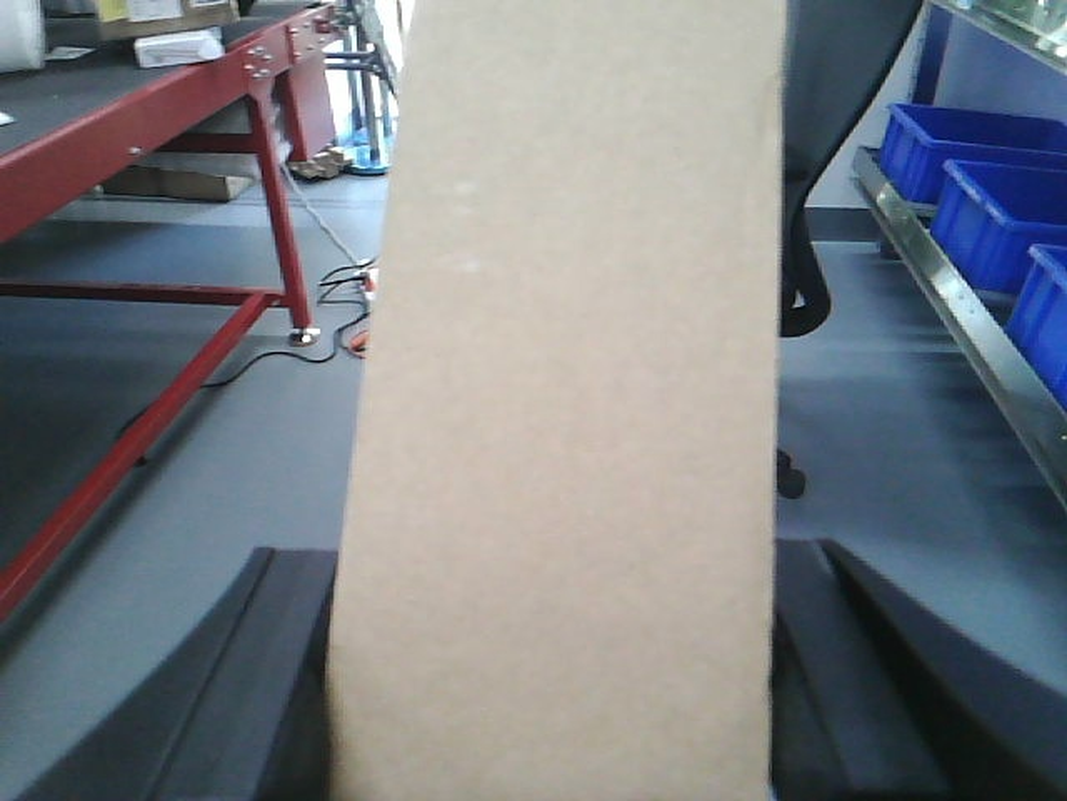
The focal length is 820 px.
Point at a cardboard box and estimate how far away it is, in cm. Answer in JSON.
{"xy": [567, 419], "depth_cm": 8.4}
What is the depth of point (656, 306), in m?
0.086
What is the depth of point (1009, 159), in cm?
190.7
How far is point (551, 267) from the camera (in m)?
0.087
